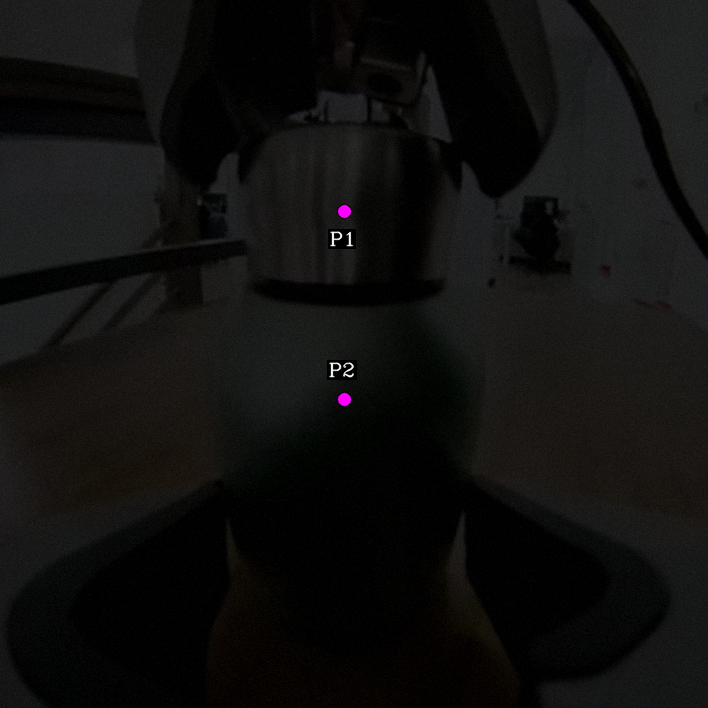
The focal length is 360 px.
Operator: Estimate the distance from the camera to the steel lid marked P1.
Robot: 2.8 inches
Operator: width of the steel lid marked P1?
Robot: 1.9 inches
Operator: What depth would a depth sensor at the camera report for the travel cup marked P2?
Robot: 2.9 inches
